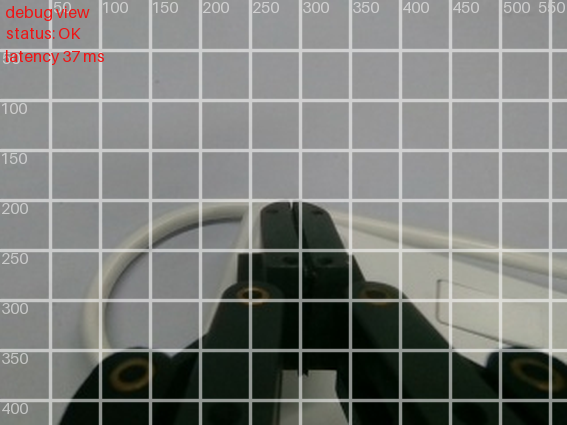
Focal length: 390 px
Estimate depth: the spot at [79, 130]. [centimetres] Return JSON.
{"value_cm": 16.2}
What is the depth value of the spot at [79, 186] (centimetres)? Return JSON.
{"value_cm": 14.7}
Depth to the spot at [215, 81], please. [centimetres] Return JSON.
{"value_cm": 19.1}
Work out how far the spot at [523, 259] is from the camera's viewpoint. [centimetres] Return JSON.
{"value_cm": 14.0}
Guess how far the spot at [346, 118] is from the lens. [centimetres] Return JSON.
{"value_cm": 18.9}
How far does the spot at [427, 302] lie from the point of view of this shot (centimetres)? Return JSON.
{"value_cm": 11.6}
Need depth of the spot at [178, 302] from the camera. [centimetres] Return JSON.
{"value_cm": 12.9}
